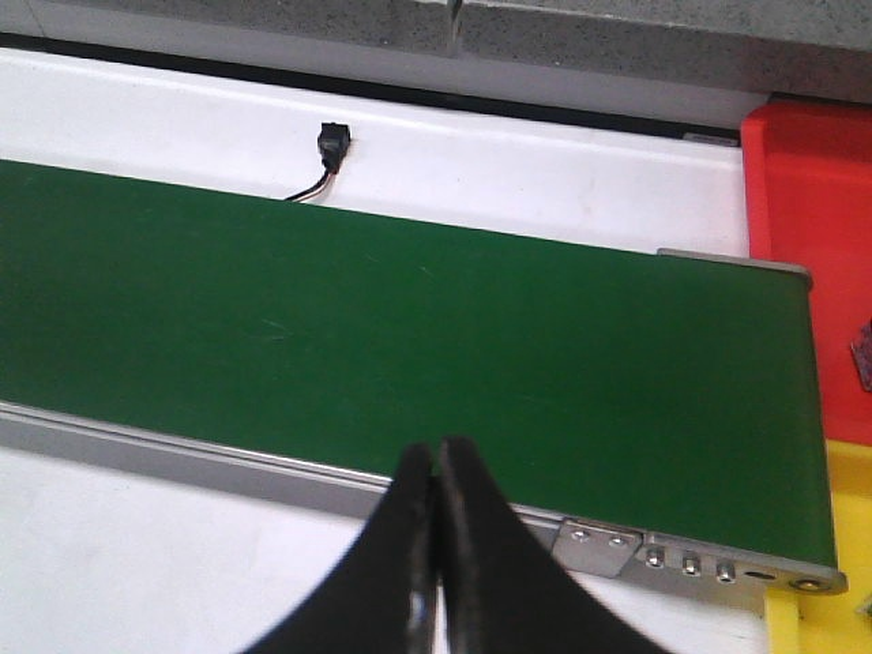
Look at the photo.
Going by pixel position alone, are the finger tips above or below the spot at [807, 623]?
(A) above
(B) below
A
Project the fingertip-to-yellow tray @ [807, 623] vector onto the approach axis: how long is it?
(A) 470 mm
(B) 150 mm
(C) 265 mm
B
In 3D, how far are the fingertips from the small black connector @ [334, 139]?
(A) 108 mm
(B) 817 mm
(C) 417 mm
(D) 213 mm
C
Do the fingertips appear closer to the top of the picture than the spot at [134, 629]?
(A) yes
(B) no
A
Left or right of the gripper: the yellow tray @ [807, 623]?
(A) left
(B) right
B
